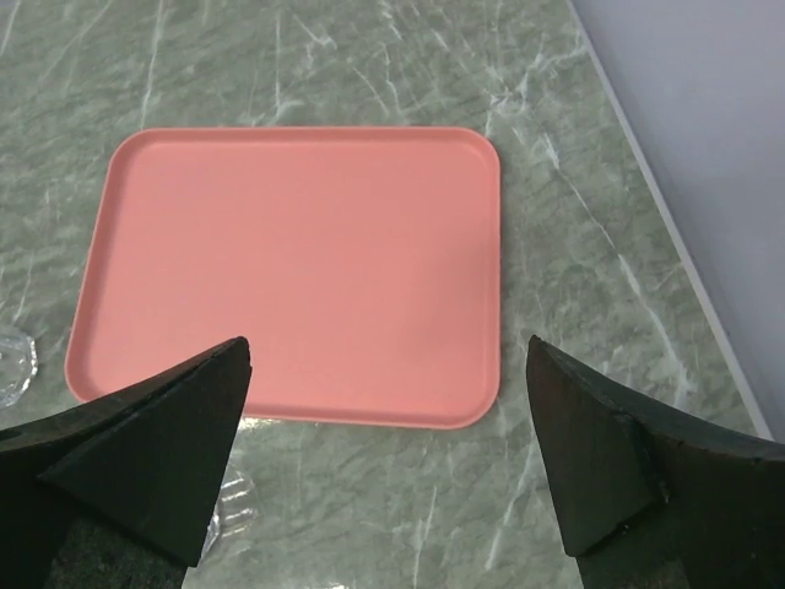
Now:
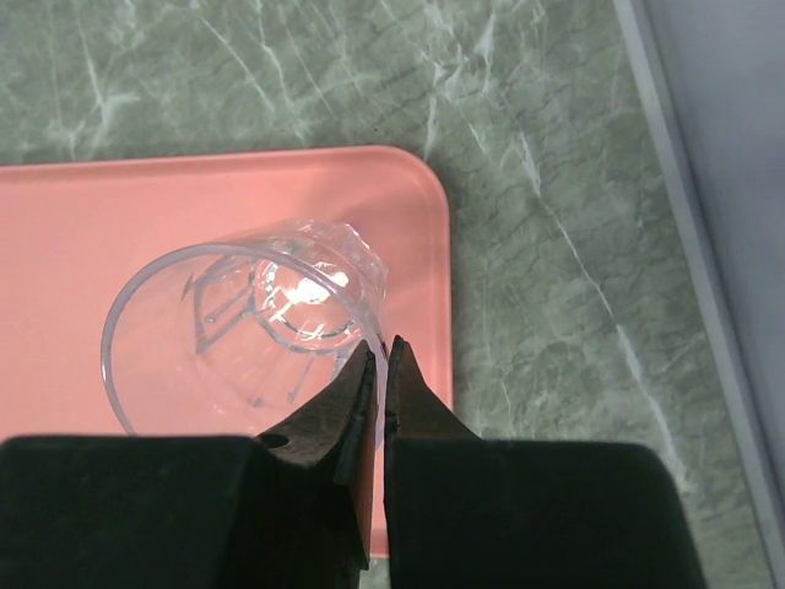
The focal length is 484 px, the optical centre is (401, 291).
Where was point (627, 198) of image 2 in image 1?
[616, 173]
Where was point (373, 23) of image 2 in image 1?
[455, 73]
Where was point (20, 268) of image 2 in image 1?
[192, 196]
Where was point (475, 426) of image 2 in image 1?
[515, 327]
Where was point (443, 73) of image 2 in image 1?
[496, 100]
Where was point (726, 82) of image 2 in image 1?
[668, 105]
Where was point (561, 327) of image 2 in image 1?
[578, 253]
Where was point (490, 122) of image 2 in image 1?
[525, 126]
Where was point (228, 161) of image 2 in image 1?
[357, 134]
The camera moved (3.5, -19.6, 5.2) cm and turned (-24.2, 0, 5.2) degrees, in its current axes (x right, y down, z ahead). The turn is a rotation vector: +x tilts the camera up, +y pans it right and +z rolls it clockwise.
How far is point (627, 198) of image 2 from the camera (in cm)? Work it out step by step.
Same point in image 1: (616, 173)
Lens distortion: small
Without the rotation = (616, 173) rotated by (24.2, 0, -5.2) degrees = (643, -112)
Parallax in y = -112 - 198 = -310 px
Pixels from centre = -112 - 291 = -403 px
Depth = (focal length · move down - pixels from centre · move ahead) / parallax = (484 · (-19.6) - (-403) · 5.2) / (-310) = (-9486.4 - (-2095.6)) / (-310) = -7390.8 / (-310) = 23.8 cm
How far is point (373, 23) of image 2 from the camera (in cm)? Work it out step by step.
Same point in image 1: (455, 73)
Lens distortion: small
Without the rotation = (455, 73) rotated by (24.2, 0, -5.2) degrees = (436, -261)
Parallax in y = -261 - 23 = -284 px
Pixels from centre = -261 - 291 = -552 px
Depth = (focal length · move down - pixels from centre · move ahead) / parallax = (484 · (-19.6) - (-552) · 5.2) / (-284) = (-9486.4 - (-2870.4)) / (-284) = -6616 / (-284) = 23.3 cm
